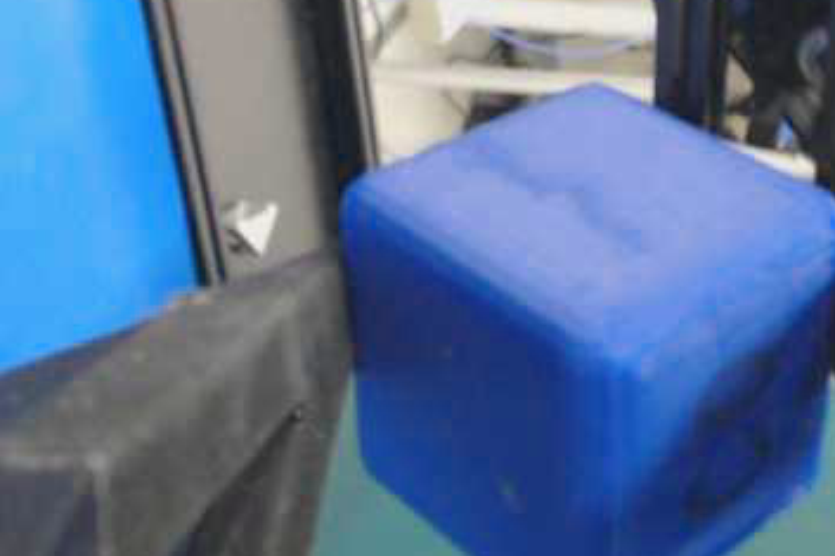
The estimated depth of the blue block near column 594, row 296 from the camera is 13 cm.
The real width of the blue block near column 594, row 296 is roughly 5 cm.
